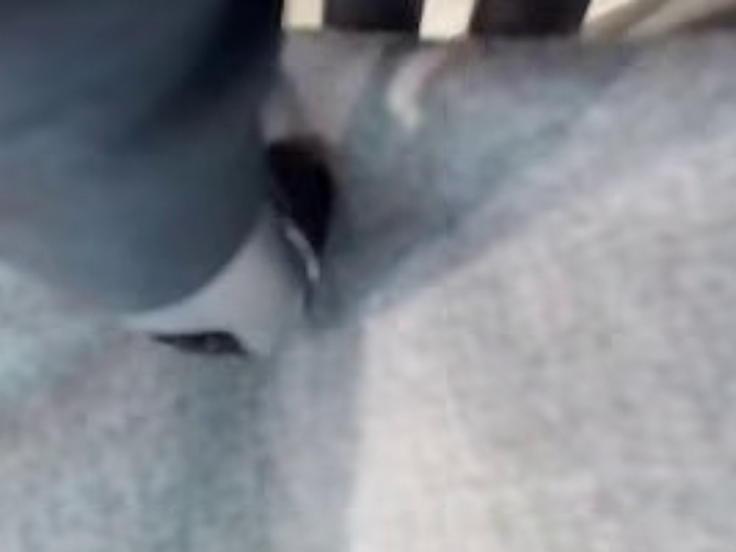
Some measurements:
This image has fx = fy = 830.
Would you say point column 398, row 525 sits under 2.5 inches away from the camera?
nope
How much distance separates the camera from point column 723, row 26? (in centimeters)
It's roughly 10 centimeters from the lens.
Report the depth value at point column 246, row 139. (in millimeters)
Point column 246, row 139 sits about 81 millimeters away.
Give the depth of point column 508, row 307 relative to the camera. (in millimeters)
102 millimeters, roughly.
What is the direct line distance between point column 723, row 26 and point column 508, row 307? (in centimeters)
Roughly 4 centimeters.
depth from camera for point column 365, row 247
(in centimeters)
Somewhere near 11 centimeters.
